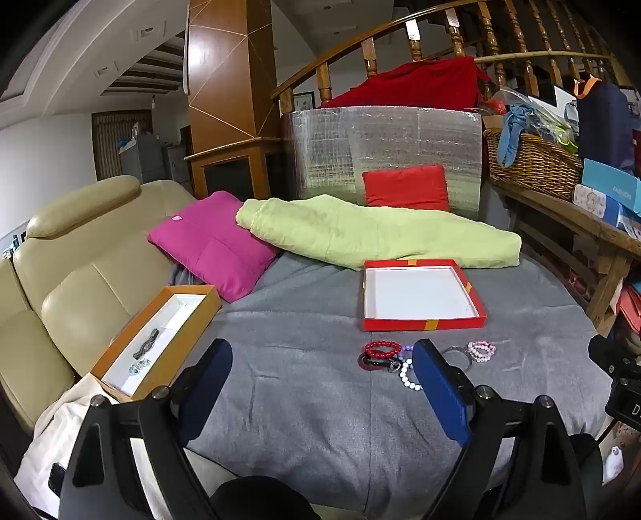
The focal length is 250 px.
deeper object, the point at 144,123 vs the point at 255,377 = point at 144,123
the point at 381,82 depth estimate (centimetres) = 89.1
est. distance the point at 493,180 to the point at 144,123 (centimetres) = 539.5
